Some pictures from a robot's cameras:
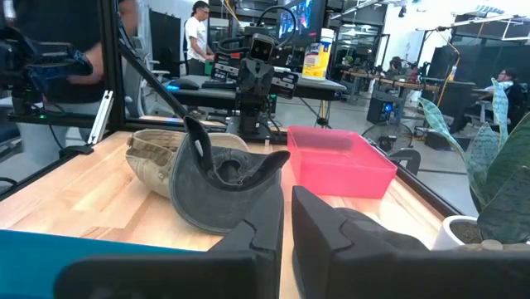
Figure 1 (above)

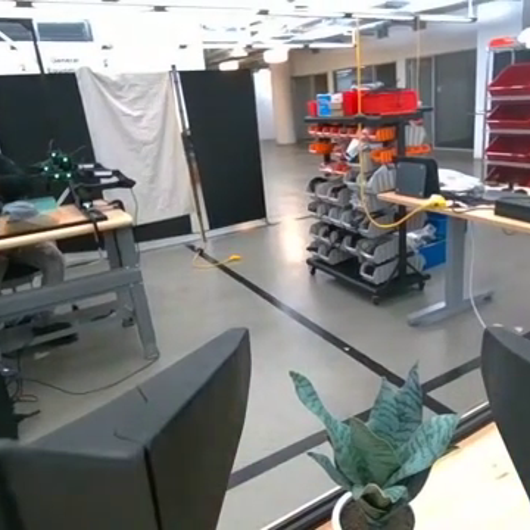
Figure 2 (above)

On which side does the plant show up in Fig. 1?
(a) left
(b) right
(b)

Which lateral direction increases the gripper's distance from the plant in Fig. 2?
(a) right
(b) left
(b)

